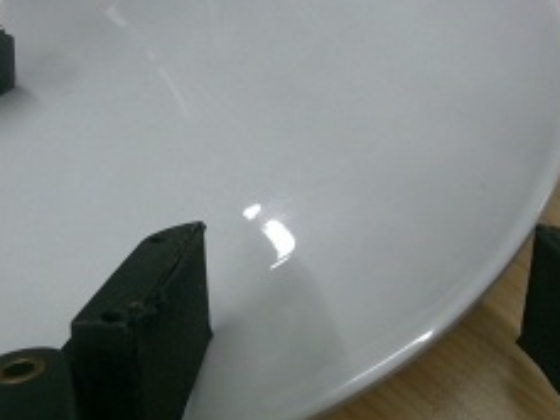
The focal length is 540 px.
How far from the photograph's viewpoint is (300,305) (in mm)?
100

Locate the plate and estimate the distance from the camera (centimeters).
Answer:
(207, 92), 17.2 centimeters

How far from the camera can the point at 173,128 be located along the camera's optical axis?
16.8 centimetres

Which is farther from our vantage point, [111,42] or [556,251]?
[111,42]

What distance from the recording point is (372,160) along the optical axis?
12.6 cm

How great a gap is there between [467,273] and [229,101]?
0.336 ft

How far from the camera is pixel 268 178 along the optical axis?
5.46 inches

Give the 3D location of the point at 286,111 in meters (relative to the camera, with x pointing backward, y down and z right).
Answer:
(-0.156, -0.028, 0.002)

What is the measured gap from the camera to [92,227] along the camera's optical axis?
0.482 feet

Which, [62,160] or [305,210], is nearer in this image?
[305,210]

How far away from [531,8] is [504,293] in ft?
0.22

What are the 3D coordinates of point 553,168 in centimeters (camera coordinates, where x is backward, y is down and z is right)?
(-9.1, -0.7, 4.8)

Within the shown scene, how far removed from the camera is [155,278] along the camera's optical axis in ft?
0.24

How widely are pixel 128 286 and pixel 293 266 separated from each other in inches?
1.76

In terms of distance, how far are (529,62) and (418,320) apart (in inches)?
2.56

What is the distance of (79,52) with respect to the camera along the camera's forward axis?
0.19 m

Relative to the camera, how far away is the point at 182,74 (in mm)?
179

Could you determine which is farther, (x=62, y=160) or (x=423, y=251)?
(x=62, y=160)
